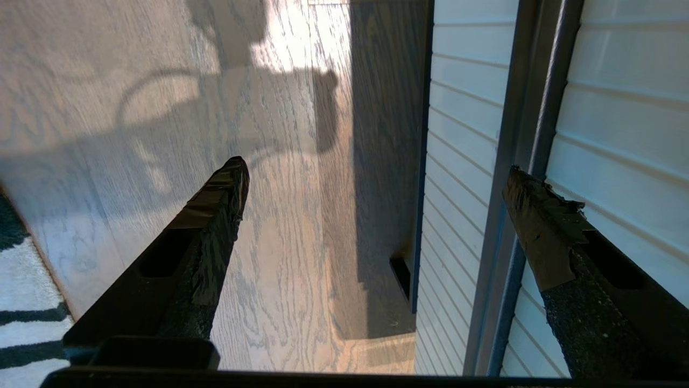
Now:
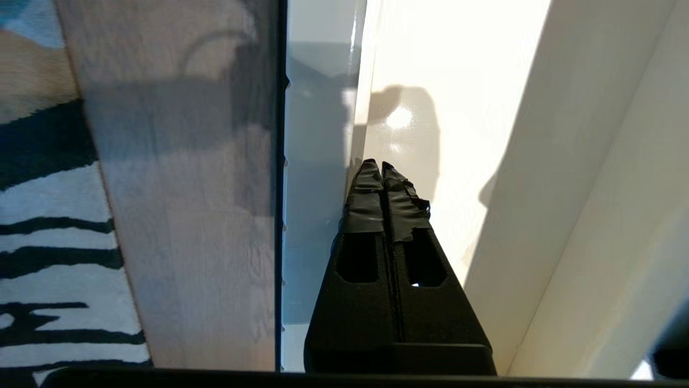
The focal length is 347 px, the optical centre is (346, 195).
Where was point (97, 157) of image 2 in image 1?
[27, 232]
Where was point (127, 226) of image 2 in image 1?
[85, 307]
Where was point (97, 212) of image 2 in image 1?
[42, 298]
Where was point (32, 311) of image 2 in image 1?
out of view
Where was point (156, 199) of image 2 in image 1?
[115, 269]
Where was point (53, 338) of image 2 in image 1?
out of view
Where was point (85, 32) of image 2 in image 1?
out of view
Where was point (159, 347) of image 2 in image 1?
out of view
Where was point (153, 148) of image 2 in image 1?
[98, 209]
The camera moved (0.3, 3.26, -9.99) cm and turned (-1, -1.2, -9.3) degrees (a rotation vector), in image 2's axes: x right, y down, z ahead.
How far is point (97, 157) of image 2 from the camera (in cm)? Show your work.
Match in image 1: (27, 232)
Lens distortion: small
Without the rotation = (27, 232) rotated by (1, 1.2, 9.3) degrees = (39, 175)
Disparity in x = 39 - 97 = -58 px
Pixels from centre = 39 - 346 = -307 px
Depth = (focal length · move right - pixels from centre · move ahead) / disparity = (347 · 0.3 - (-307) · (-9.99)) / (-58) = (104.1 - 3066.93) / (-58) = -2962.83 / (-58) = 51.1 cm
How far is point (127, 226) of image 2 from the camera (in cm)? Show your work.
Match in image 1: (85, 307)
Lens distortion: small
Without the rotation = (85, 307) rotated by (1, 1.2, 9.3) degrees = (83, 257)
Disparity in x = 83 - 127 = -44 px
Pixels from centre = 83 - 346 = -263 px
Depth = (focal length · move right - pixels from centre · move ahead) / disparity = (347 · 0.3 - (-263) · (-9.99)) / (-44) = (104.1 - 2627.37) / (-44) = -2523.27 / (-44) = 57.3 cm
